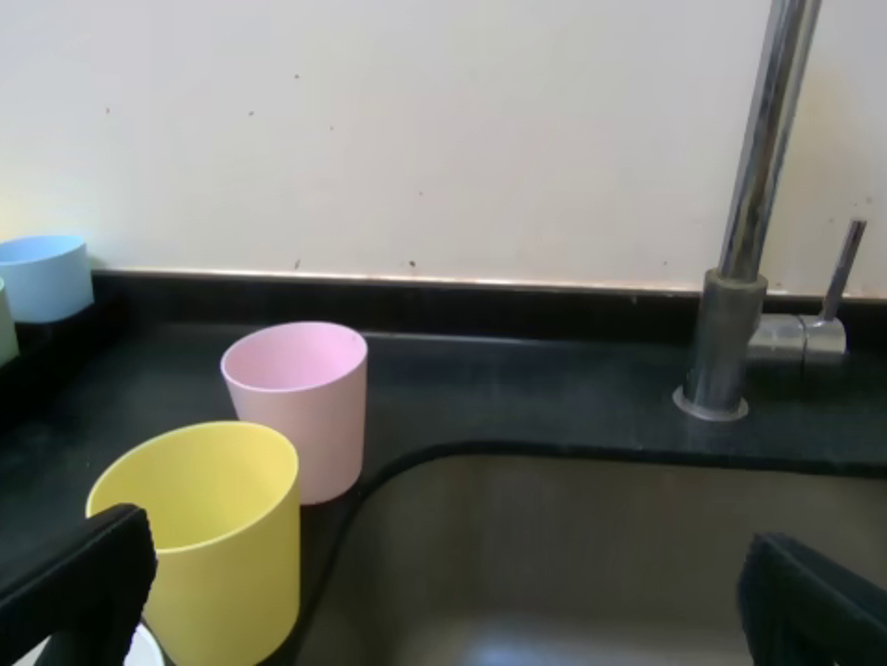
Starting at the middle of the photo, does the path to the yellow cup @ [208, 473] head away from or towards the left border?
1: away from
2: towards
2
After applying np.flipud to the image, which would appear higher, the yellow cup or the faucet?
1: the faucet
2: the yellow cup
2
Camera's-eye view: which sideways move, right or left, would carry the gripper clear of the yellow cup?
1: right
2: left
1
Would shifting the gripper to the right, as the camera sees it, shrink its sideways misalignment with the faucet?
1: no
2: yes
2
With y growing downward, would a filter keeping objects whose y is greater than the y of the faucet keep the yellow cup?
1: no
2: yes
2
If the faucet were dragged vertically to the bottom of the photo, would the bottom-left quarter contain it?
1: no
2: yes
1
